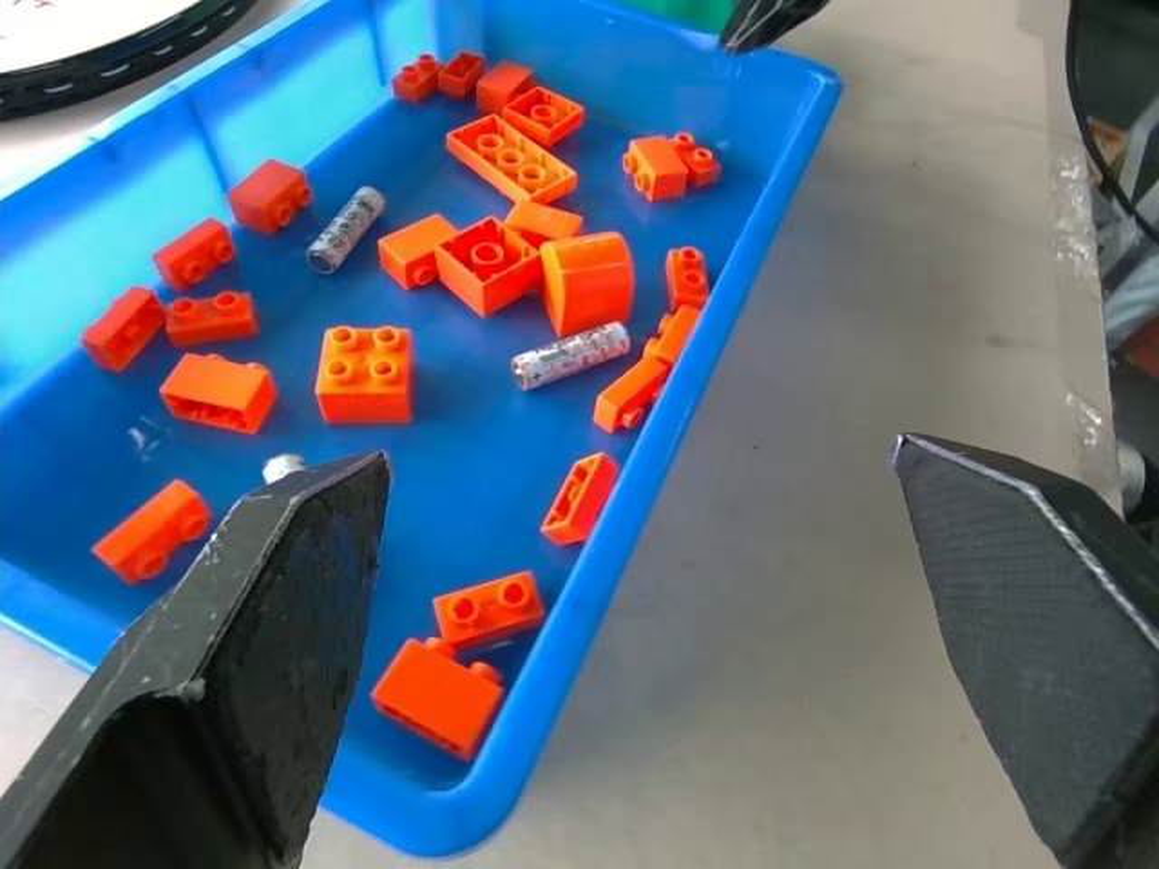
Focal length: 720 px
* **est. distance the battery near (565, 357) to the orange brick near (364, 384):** 72mm
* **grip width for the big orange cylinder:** 35mm
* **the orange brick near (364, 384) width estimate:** 31mm
